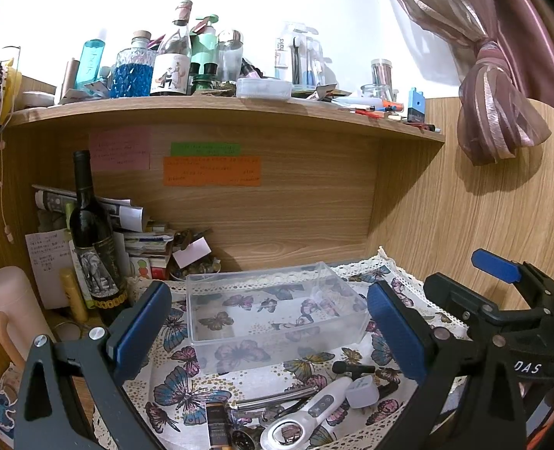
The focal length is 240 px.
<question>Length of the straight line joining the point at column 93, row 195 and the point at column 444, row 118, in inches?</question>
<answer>25.1 inches or so.</answer>
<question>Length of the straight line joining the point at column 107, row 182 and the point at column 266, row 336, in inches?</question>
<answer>16.9 inches or so.</answer>
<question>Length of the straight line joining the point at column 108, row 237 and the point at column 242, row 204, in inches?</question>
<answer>11.5 inches or so.</answer>
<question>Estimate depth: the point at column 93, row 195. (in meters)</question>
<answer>0.267 meters, roughly.</answer>
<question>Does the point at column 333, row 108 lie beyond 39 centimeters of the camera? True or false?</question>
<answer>false</answer>
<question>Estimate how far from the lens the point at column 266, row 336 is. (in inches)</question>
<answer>It's 10.4 inches away.</answer>
